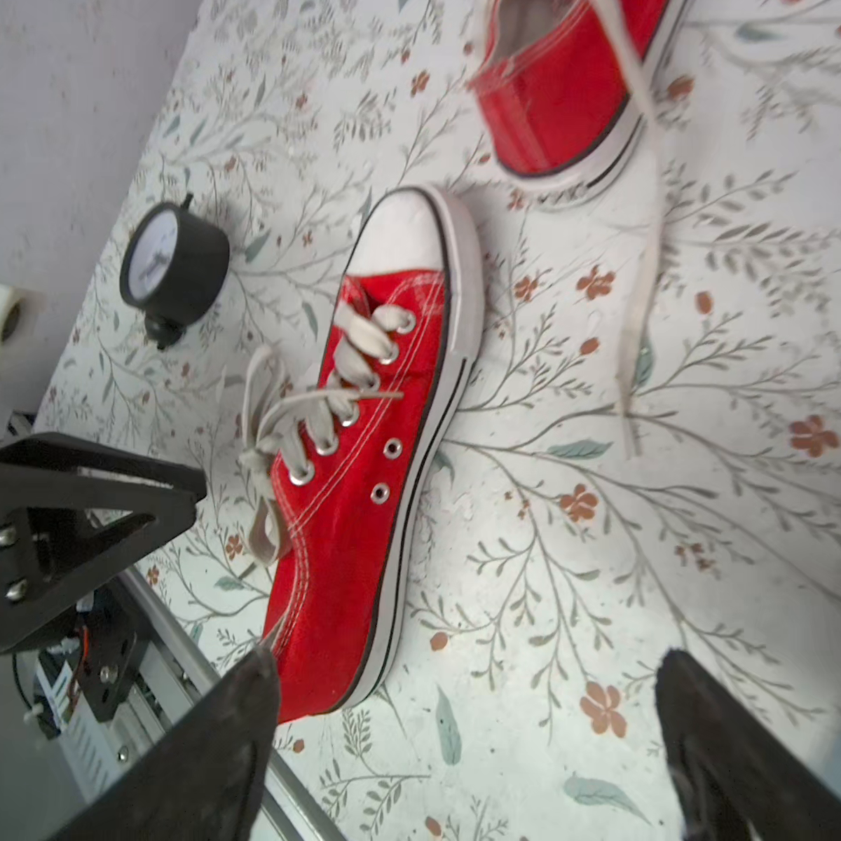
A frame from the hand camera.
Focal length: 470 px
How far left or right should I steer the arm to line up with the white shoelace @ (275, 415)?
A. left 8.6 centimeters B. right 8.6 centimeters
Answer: A
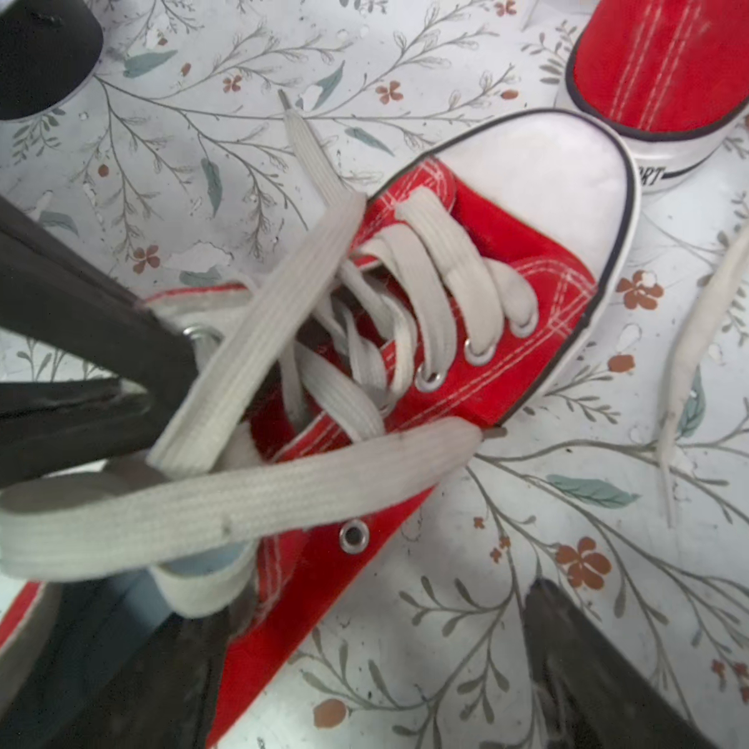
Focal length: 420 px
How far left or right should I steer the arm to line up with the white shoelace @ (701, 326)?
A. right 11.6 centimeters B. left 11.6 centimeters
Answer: A
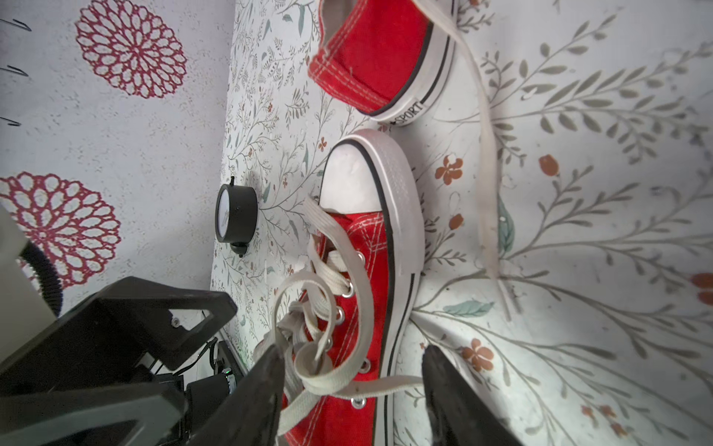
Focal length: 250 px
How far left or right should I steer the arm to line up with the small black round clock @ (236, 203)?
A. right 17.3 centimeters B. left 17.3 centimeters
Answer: B
